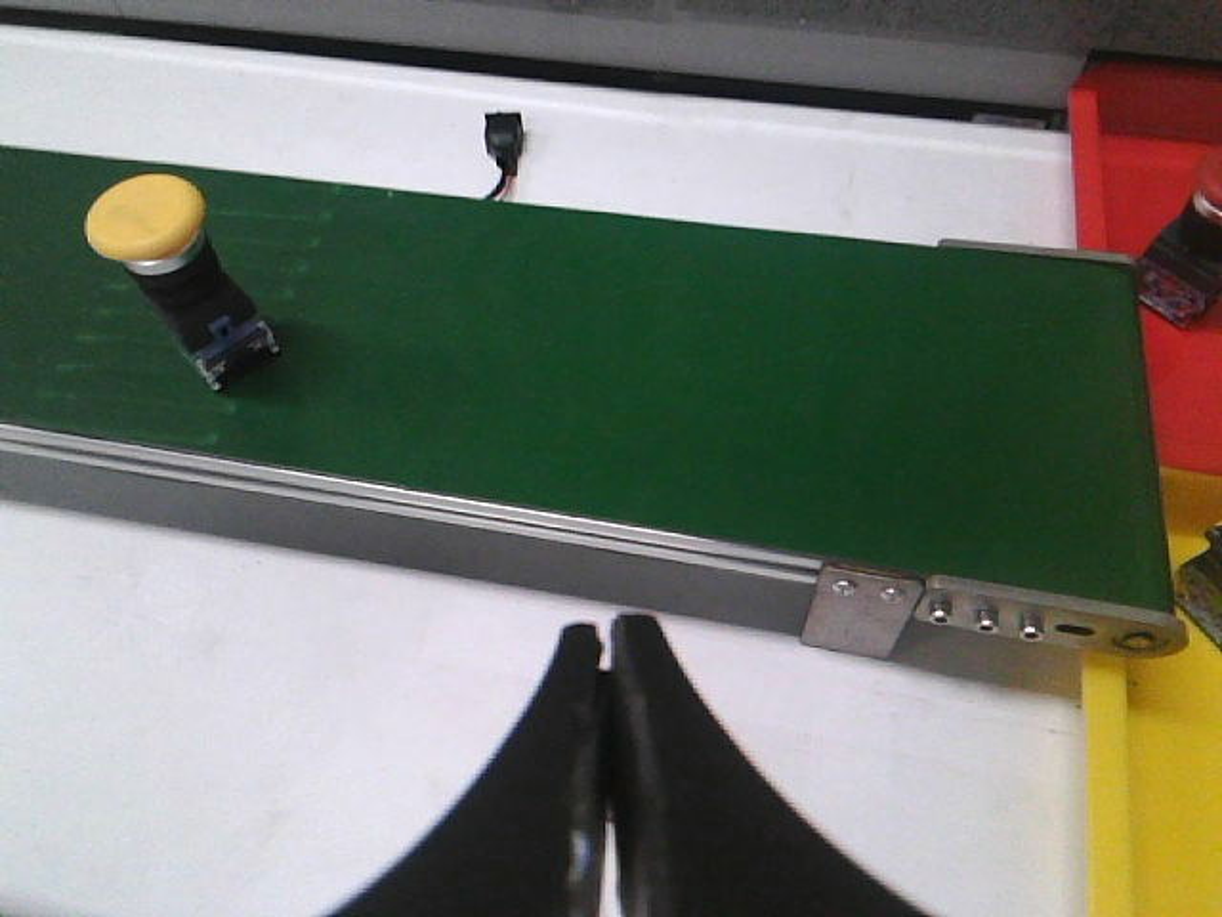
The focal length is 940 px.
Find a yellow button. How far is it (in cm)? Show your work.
Position in the image: (146, 214)
Endpoints: (86, 217), (203, 217)
Apparent size = 203 - 86 = 117 px
Physical size ≈ 3.7 cm
Depth = focal length * physical size / apparent size = 940 * 3.7 / 117 = 29.7 cm
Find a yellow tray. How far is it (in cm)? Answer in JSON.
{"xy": [1108, 784], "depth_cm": 30.8}
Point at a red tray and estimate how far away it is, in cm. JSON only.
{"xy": [1117, 134], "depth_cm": 50.9}
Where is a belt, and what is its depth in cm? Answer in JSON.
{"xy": [669, 365], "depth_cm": 35.8}
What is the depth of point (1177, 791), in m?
0.329
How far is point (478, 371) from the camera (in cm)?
36.1
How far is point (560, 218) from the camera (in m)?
0.404
